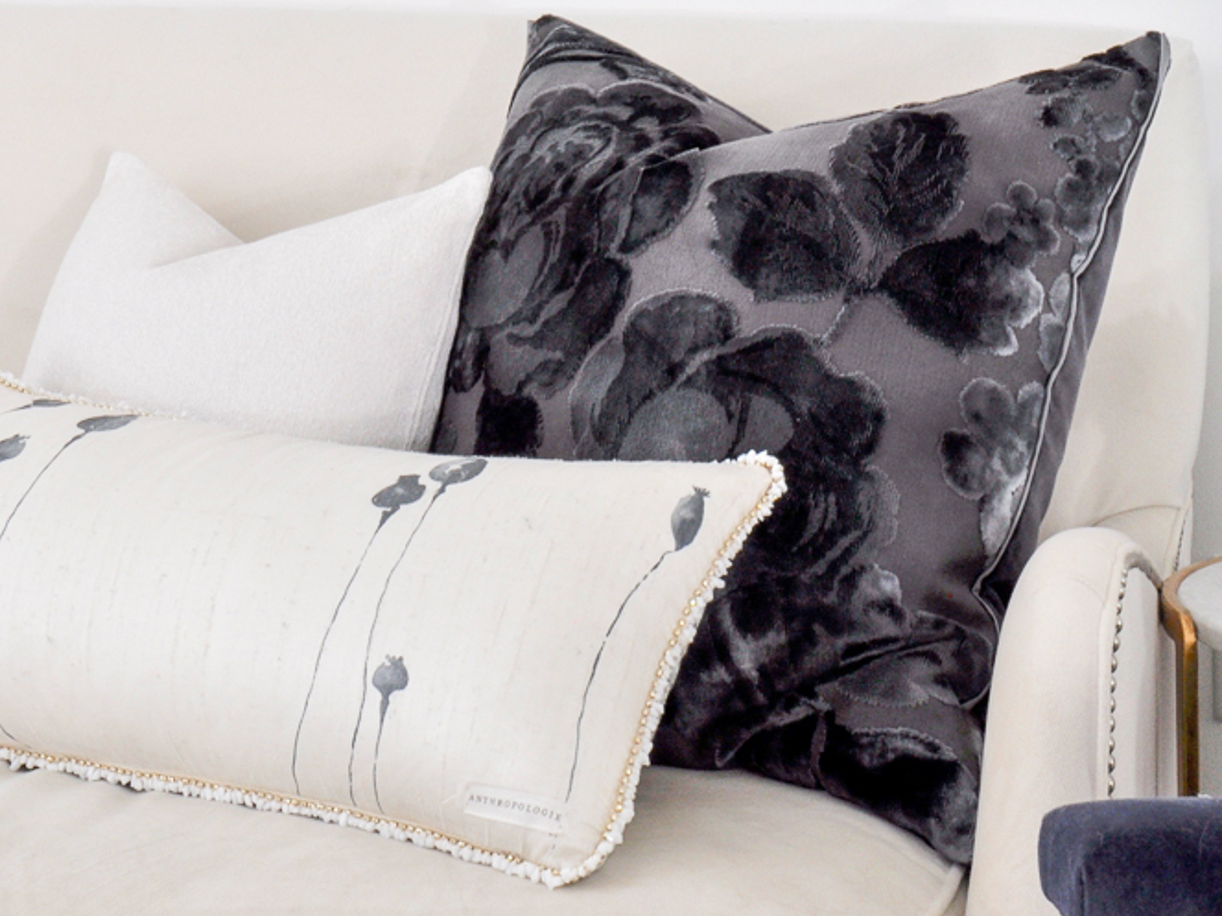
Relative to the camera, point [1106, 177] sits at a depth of 1.88 meters.
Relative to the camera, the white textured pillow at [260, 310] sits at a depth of 2.01 meters.
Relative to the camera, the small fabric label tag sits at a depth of 1.66 meters.
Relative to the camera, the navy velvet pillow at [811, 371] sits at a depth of 1.85 meters.
